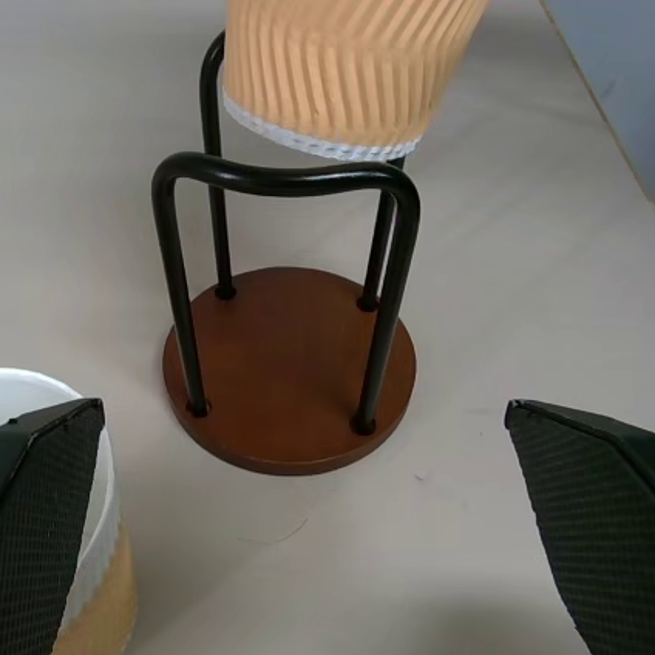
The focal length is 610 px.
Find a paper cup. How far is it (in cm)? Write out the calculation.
Pixel: (339, 79)
Endpoints: (224, 79), (448, 79)
Span in the image = 448 - 224 = 224 px
Actual span ~ 6.1 cm
Distance from the camera = focal length * actual span / span in the image = 610 * 6.1 / 224 = 16.6 cm
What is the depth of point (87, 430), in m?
0.098
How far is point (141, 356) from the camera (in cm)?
26.8
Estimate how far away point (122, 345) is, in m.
0.272
